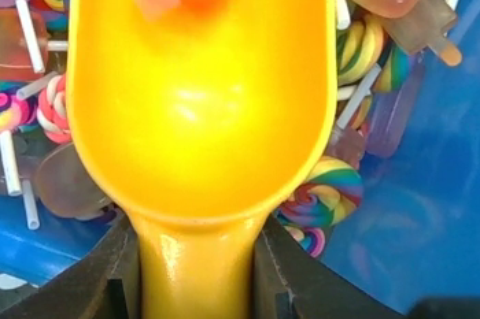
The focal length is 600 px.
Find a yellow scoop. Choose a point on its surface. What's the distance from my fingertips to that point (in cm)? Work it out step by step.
Where the fingertips would meet: pixel (199, 222), depth: about 14.9 cm
Yellow scoop: pixel (199, 91), depth: about 14.7 cm
Ahead = object depth - fingertip depth = 14.7 - 14.9 = -0.2 cm
Right of the fingertips: about 0.0 cm
Down from the fingertips: about -3.3 cm
Distance = sqrt(ahead^2 + right^2 + down^2) = sqrt((-0.2)^2 + 0.0^2 + (-3.3)^2) = 3.3 cm
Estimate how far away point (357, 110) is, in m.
0.15
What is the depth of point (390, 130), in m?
0.16
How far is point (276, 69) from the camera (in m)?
0.14
